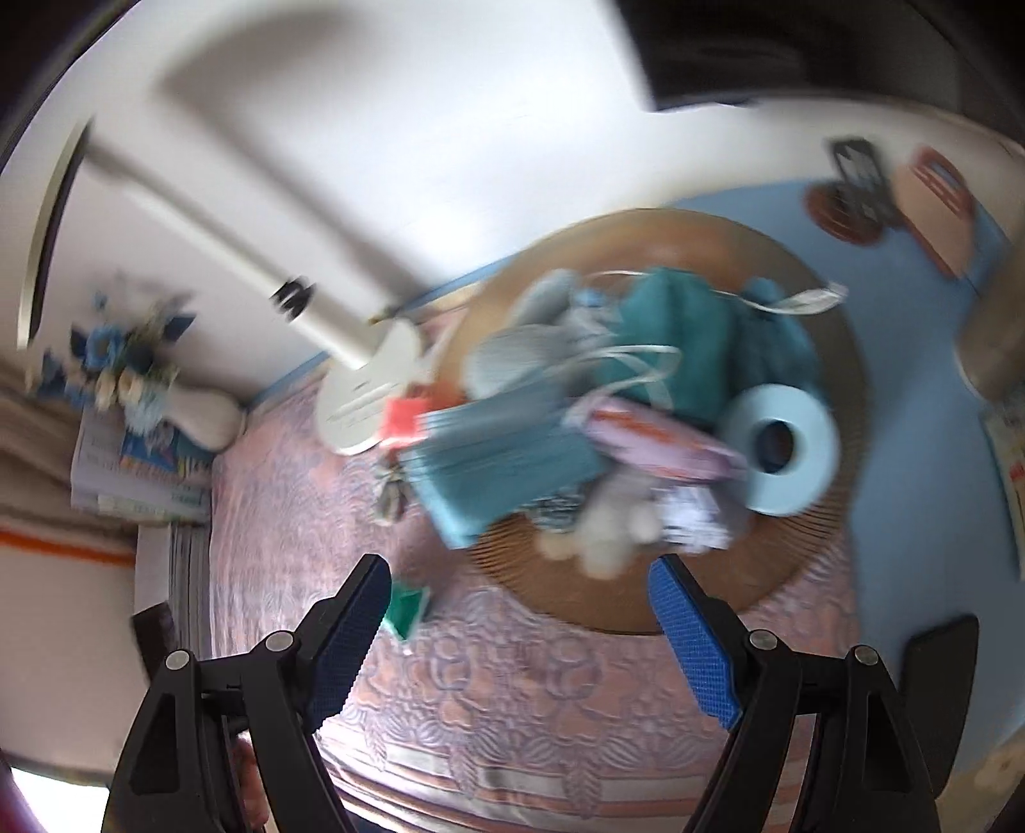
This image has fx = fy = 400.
Suppose a gust pushed the pale blue tape roll leftward in the camera's view. Would that bring it nearer to the pink pouch side to side? Answer: yes
Sliding the pale blue tape roll straight sideways in the image until it meets the pink pouch, which direction would it travel: right or left? Answer: left
